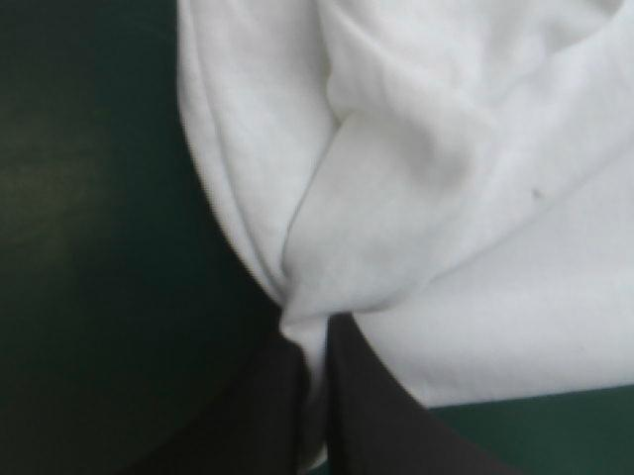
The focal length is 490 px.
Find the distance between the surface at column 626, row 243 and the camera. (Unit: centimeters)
~12.2 centimeters
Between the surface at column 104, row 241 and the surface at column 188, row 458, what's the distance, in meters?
~0.060 meters
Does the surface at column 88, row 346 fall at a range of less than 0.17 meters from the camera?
yes
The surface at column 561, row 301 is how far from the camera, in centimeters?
~12.5 centimeters
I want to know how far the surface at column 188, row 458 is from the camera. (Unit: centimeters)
~6.1 centimeters
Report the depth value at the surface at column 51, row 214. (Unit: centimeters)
~10.5 centimeters
